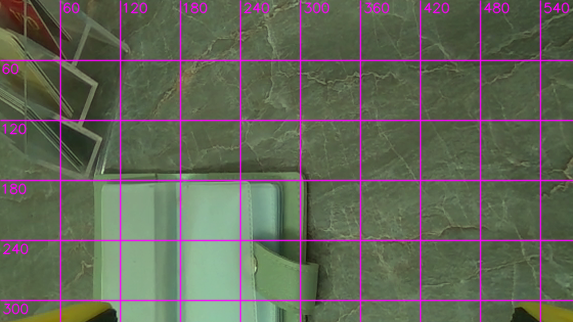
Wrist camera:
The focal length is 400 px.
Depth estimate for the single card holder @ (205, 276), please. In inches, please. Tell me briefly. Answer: The camera is separated from the single card holder @ (205, 276) by 8.0 inches.
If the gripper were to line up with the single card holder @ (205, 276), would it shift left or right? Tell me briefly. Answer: With the gripper as reference, the single card holder @ (205, 276) sits to the left.
